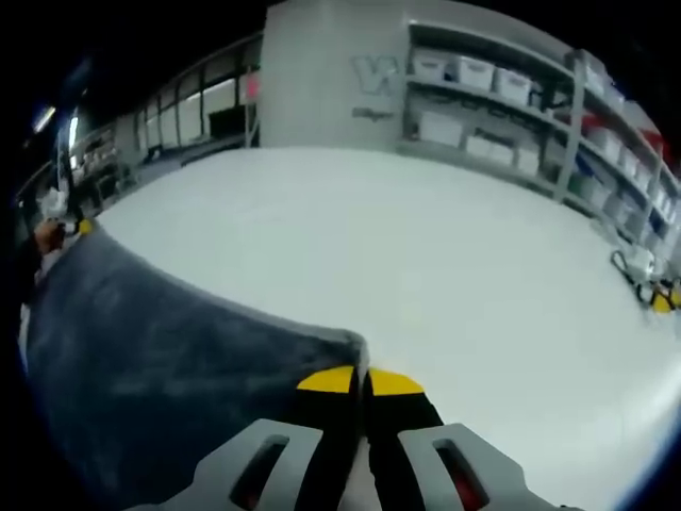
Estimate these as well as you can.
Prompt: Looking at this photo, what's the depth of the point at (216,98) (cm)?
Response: 251.6 centimetres.

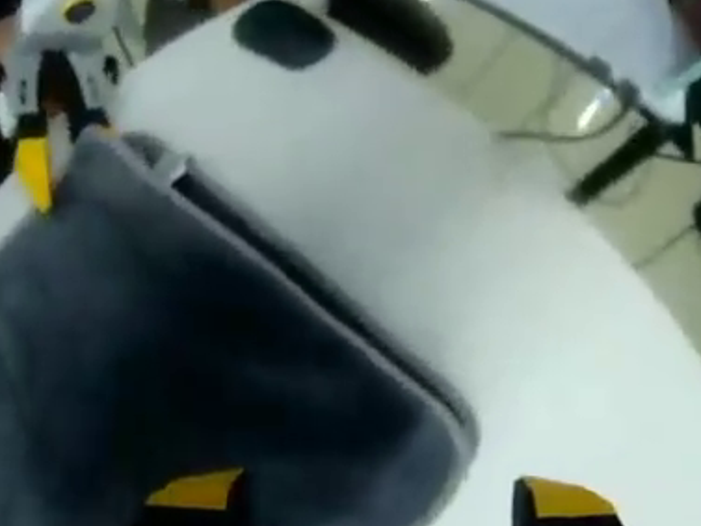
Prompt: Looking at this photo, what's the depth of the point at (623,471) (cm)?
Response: 21.9 centimetres.

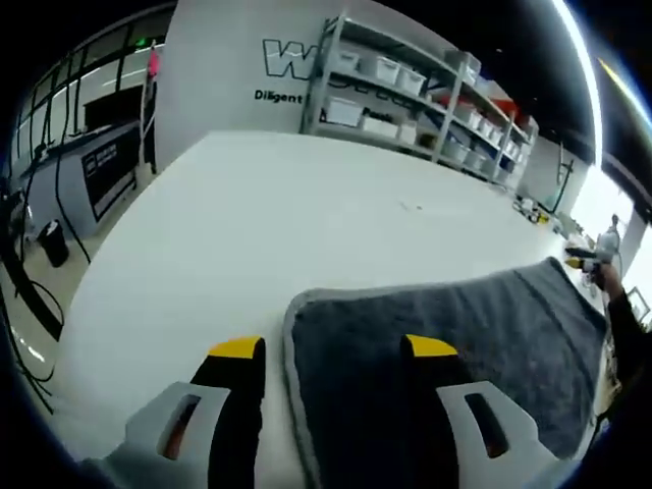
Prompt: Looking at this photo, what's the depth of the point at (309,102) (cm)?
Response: 200.2 centimetres.

